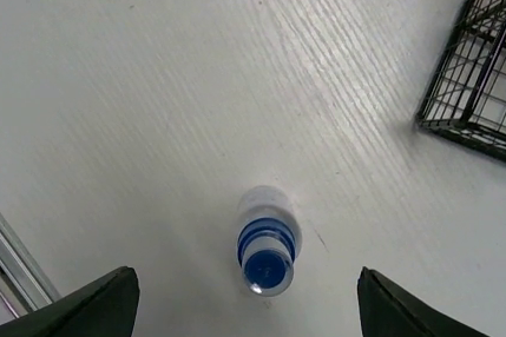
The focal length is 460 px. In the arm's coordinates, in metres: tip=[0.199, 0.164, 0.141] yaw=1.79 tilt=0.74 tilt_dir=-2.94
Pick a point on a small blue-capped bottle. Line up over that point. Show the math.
Small blue-capped bottle: at (267, 256)
Going straight down, the gripper lands at: (247, 275)
Offset right in the picture ≈ 0.006 m
Offset up in the picture ≈ 0.006 m
Picture right, in the arm's axes = (cos(yaw), sin(yaw)) = (cos(1.79), sin(1.79)) = (-0.217, 0.976)
Picture up, in the arm's axes = (-sin(yaw), cos(yaw)) = (-0.976, -0.217)
Move = offset right · picture right + offset up · picture up = 0.006 · (-0.217, 0.976) + 0.006 · (-0.976, -0.217) = (-0.007, 0.005) m
Goal = tip + move = (0.199, 0.164) + (-0.007, 0.005) = (0.192, 0.169) m
Distance to move = √((-0.007)² + 0.005²) = 0.009 m
Lined up to begin with (within 0.02 m)? 0.009 < 0.02, so yes
